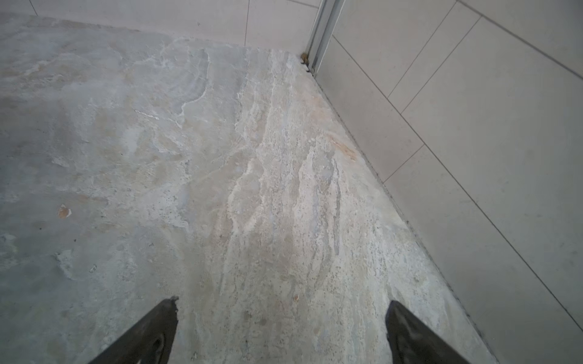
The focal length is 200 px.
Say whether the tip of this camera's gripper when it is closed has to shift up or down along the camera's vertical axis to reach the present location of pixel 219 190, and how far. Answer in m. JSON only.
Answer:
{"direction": "up", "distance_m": 0.049}

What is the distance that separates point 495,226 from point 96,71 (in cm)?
50.3

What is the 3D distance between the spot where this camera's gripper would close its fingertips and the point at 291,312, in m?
0.08

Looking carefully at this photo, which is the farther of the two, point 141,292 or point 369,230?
point 369,230

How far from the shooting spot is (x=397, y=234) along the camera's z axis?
242 mm

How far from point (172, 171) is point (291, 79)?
26.5cm

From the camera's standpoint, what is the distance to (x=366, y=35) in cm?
34.7

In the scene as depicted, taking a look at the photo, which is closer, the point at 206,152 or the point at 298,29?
the point at 206,152

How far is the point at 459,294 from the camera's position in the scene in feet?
0.90

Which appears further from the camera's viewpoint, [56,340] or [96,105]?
[96,105]

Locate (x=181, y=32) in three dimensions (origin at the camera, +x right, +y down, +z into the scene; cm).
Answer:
(-17.5, -24.7, 34.5)

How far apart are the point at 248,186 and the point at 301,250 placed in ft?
0.27

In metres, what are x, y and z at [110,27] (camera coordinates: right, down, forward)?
(-0.262, -0.227, 0.307)

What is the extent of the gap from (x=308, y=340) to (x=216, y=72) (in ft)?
1.14

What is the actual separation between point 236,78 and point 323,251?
27.9 cm

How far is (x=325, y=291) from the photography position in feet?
0.60

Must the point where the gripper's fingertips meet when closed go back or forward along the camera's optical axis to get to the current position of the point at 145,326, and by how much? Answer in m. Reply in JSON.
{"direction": "back", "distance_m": 0.025}

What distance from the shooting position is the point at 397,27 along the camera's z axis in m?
0.30

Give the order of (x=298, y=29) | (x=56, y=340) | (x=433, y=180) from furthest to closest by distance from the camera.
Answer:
(x=298, y=29) > (x=433, y=180) > (x=56, y=340)

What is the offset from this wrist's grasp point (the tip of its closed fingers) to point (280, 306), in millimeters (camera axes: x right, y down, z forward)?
(-4, 39, 70)

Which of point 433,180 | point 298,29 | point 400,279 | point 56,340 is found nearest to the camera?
point 56,340

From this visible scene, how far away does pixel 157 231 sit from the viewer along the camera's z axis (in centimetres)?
17.1

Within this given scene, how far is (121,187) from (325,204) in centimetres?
20.1

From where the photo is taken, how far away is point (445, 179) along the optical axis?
0.27m

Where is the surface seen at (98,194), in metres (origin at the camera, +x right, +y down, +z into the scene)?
(-0.159, 0.004, 0.174)

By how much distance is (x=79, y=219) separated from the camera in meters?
0.16

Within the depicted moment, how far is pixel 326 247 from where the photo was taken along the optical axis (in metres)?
0.21
